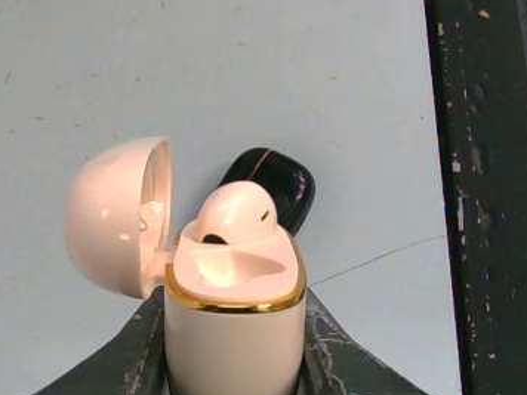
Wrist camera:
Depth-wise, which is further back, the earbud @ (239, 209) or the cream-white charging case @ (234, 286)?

The earbud, it's more distant.

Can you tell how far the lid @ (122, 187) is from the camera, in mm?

93mm, roughly.

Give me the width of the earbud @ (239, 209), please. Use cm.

Something like 1.5cm.

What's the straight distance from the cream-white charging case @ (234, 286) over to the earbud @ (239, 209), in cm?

I'd say 2.4cm.

